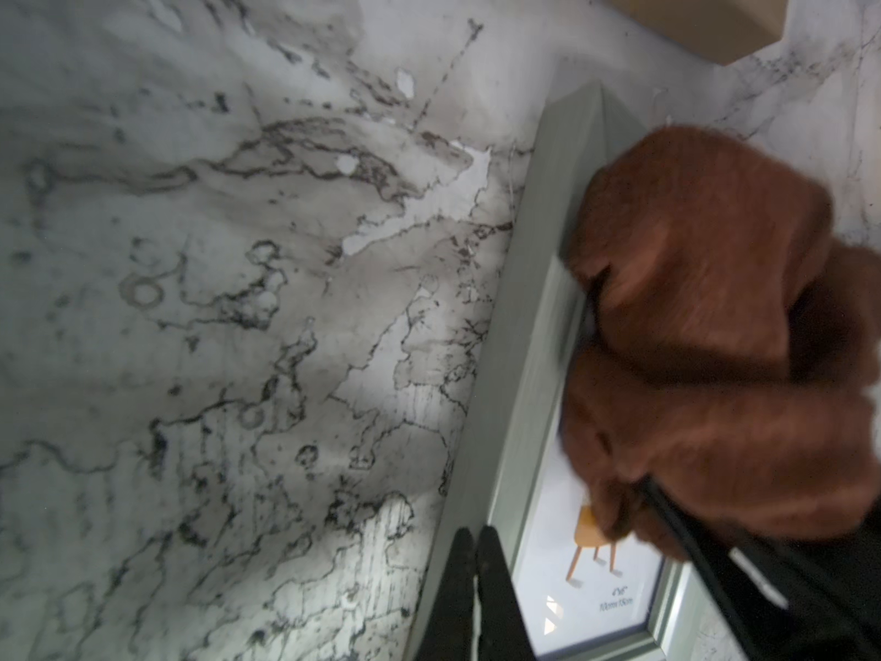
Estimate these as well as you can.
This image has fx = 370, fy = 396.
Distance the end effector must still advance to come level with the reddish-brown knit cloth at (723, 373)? ~9 mm
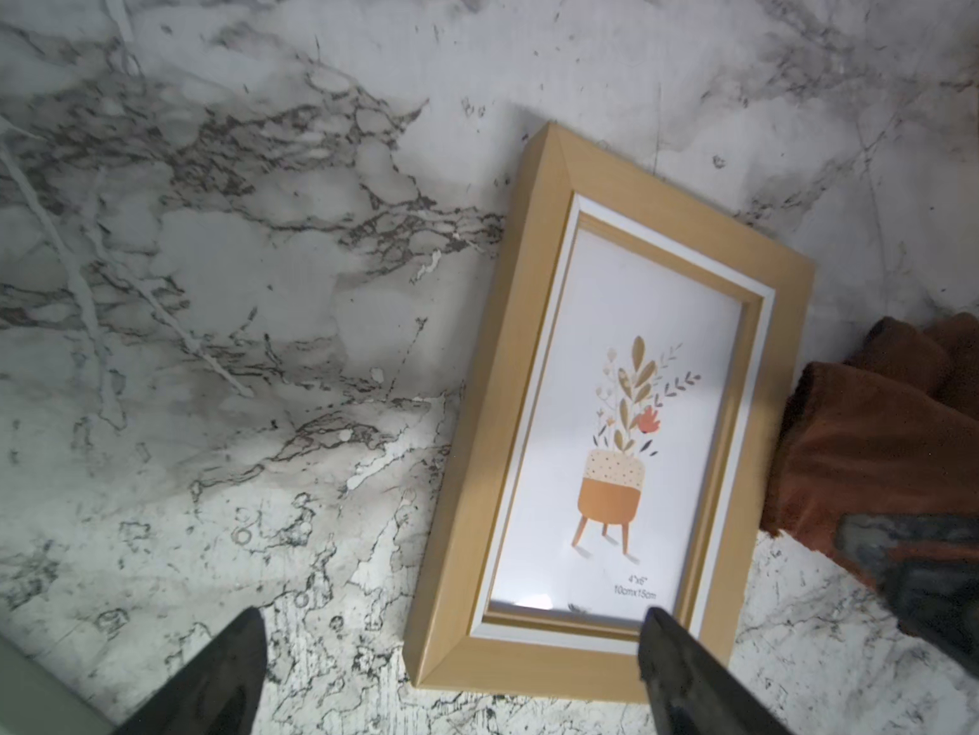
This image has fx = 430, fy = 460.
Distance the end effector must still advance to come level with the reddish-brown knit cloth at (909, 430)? ~94 mm
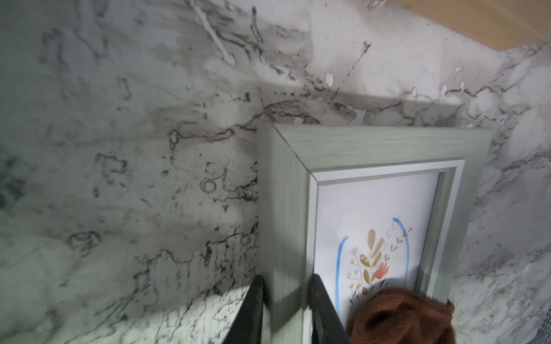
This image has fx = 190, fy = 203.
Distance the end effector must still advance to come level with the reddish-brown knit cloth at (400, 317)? ~5 mm
